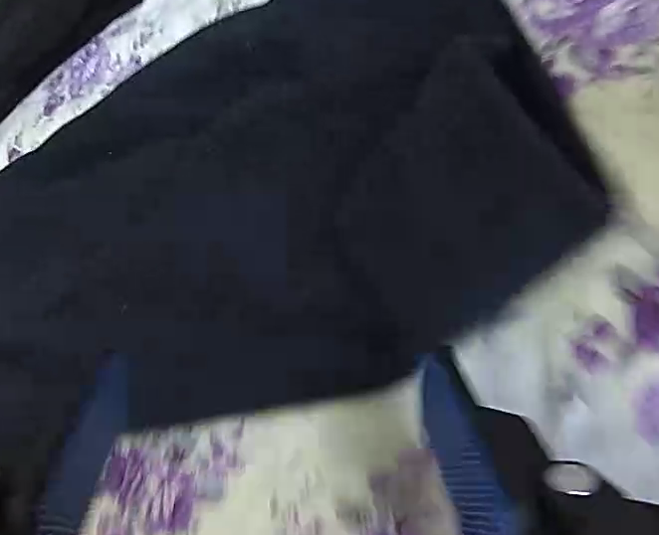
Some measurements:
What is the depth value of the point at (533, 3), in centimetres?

16.6 cm.

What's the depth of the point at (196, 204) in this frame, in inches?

7.6 in.

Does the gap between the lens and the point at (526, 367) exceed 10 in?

No.

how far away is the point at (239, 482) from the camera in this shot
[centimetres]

16.1 cm.

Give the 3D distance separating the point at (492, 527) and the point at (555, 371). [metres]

0.053 m.

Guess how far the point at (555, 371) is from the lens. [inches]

4.9 in.

